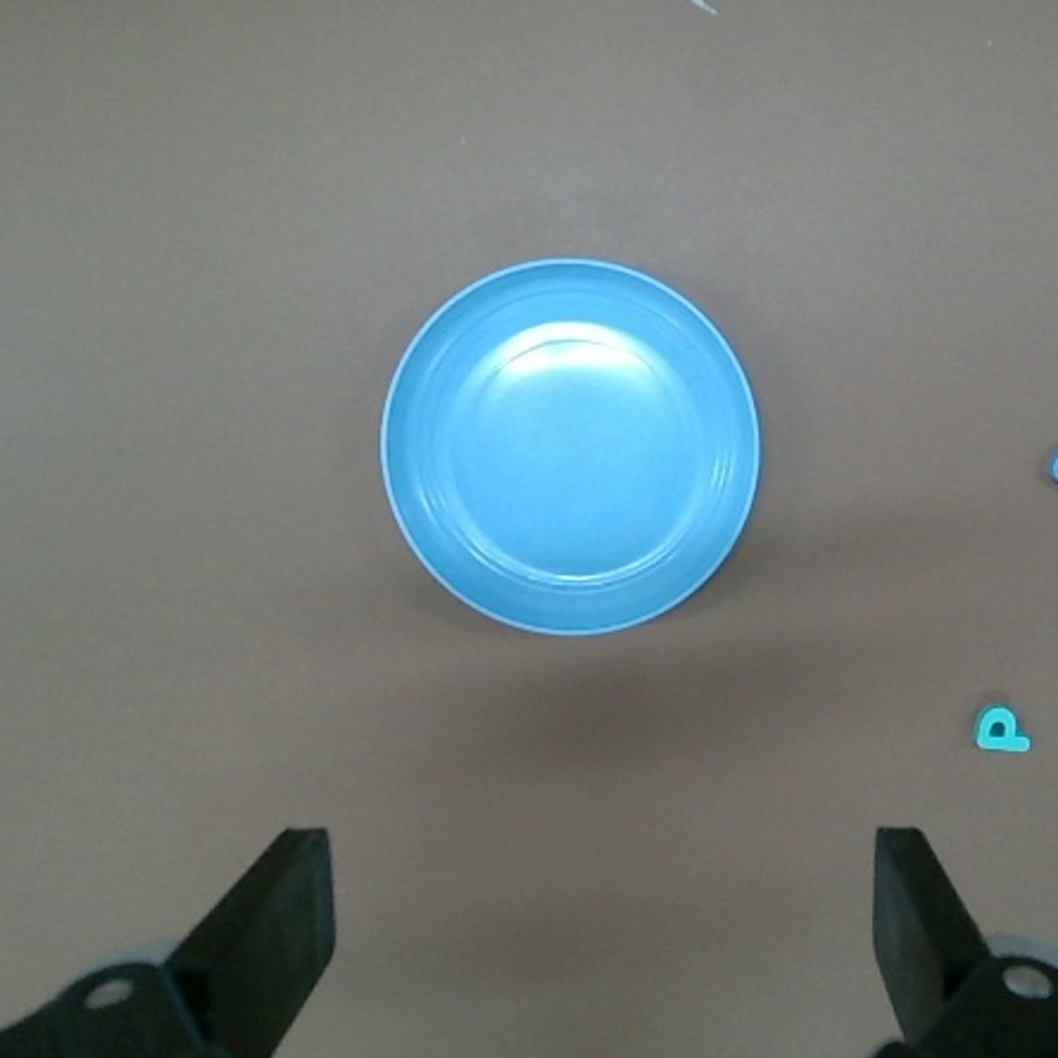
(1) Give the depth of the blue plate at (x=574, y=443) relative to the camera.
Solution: 50 centimeters
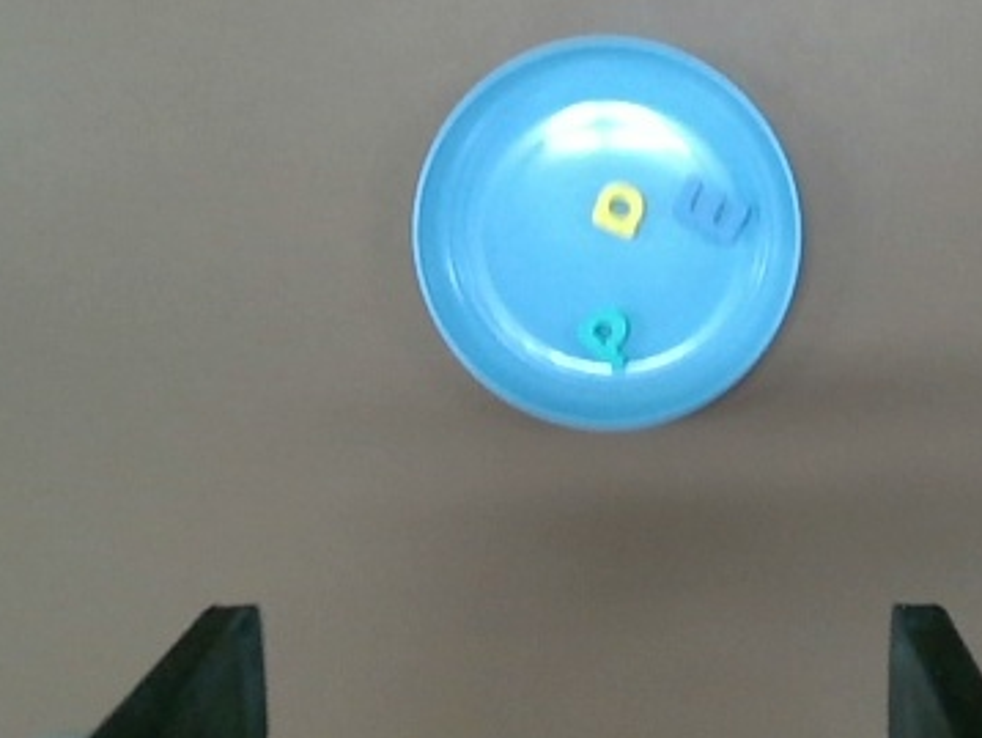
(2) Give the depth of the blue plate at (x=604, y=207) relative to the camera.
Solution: 55 centimeters
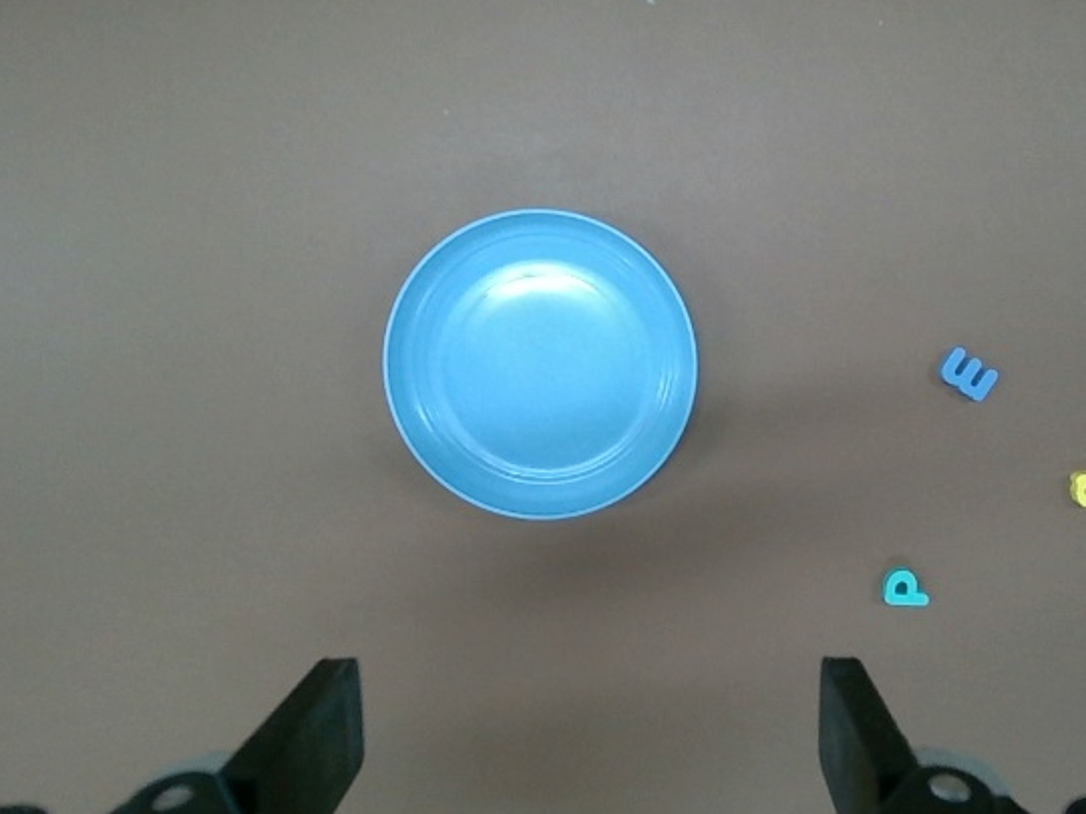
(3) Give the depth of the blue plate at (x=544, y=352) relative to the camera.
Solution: 51 centimeters
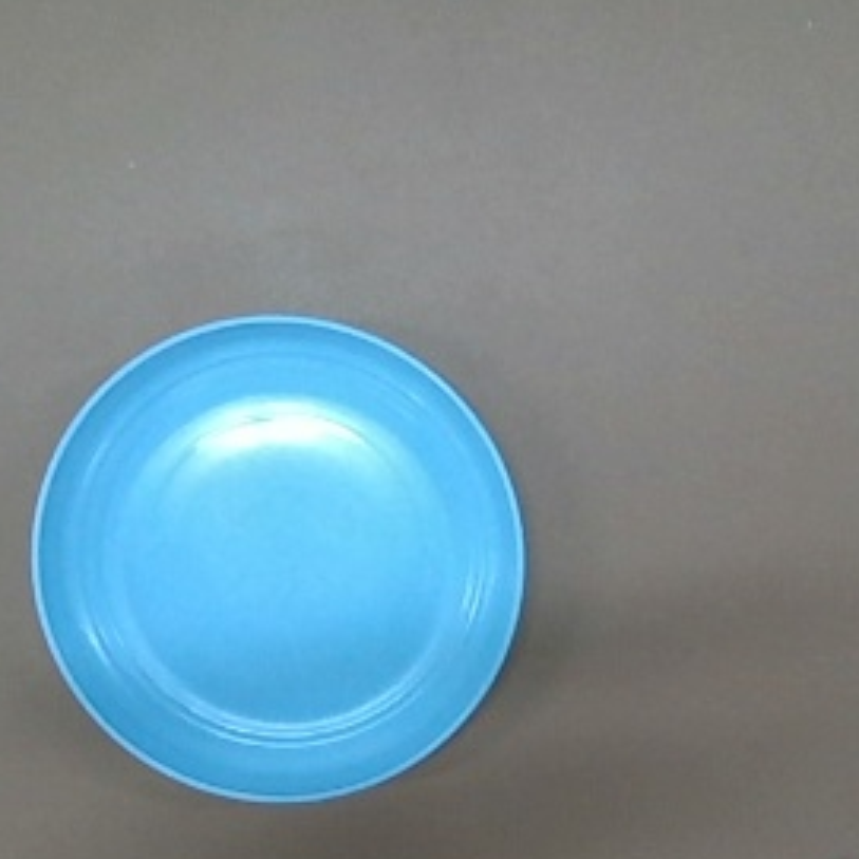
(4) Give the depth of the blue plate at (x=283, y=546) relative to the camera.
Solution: 51 centimeters
